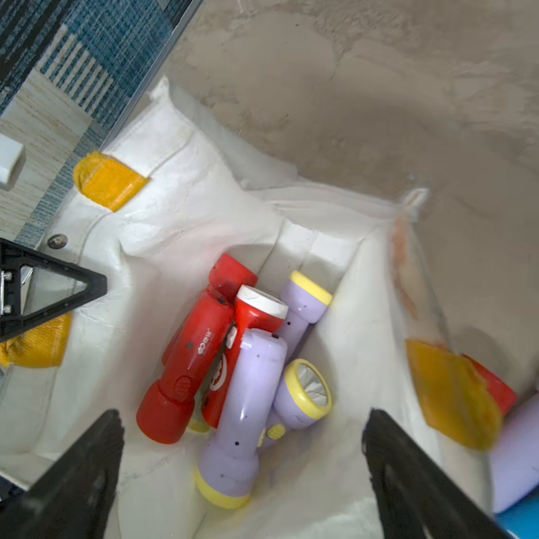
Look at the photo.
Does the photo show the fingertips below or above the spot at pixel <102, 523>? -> The fingertips appear above the spot at pixel <102, 523> in the photo.
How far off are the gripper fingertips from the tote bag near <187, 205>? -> It measures 17.3 centimeters.
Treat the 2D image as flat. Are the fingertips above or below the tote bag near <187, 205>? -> In the 2D image, the fingertips are below the tote bag near <187, 205>.
